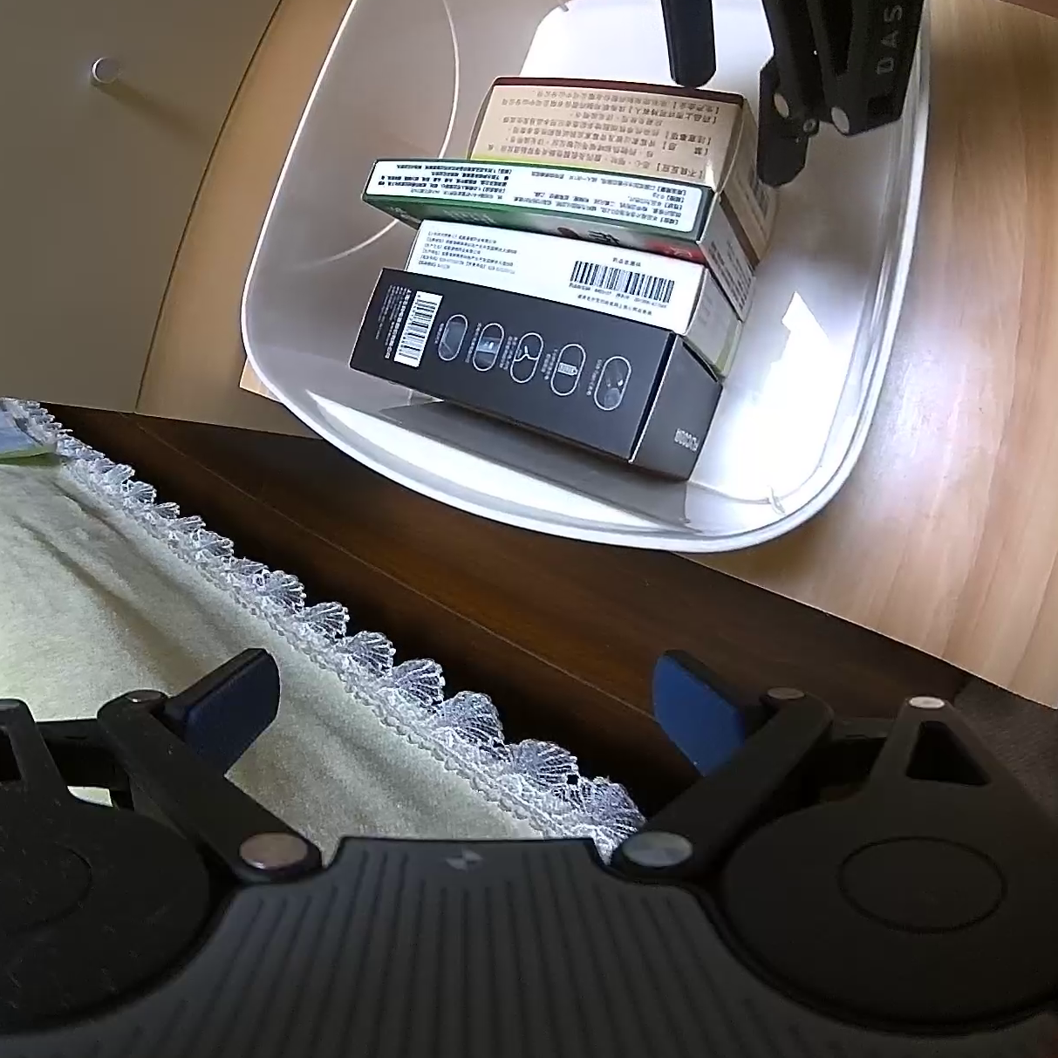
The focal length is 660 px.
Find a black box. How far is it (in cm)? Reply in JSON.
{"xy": [623, 388], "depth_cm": 18.1}
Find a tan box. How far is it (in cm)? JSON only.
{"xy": [594, 125], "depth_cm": 19.1}
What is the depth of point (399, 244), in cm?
27.7
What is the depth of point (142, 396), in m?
0.372
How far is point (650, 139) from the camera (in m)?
0.180
